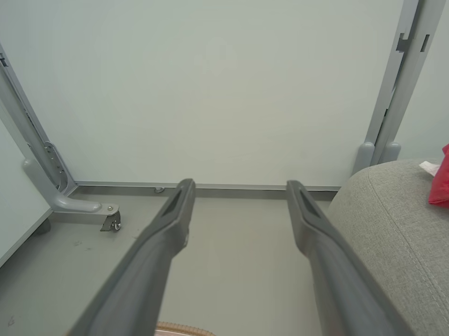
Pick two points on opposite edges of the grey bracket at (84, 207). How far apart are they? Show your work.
Physical size ≈ 28.6 cm
Edge pixels: (29, 177), (119, 226)
Size in the image = √((119 - 29)² + (226 - 177)²) = 102 px
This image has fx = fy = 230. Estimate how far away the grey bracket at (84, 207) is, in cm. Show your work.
Depth = focal length · physical size / size in the image = 230 · 28.6 / 102 = 64.5 cm
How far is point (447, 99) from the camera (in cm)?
54.2
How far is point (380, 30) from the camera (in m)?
0.482
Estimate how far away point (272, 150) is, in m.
0.672
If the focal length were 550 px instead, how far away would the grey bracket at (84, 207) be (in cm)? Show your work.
Depth = focal length · physical size / size in the image = 550 · 28.6 / 102 = 154.2 cm
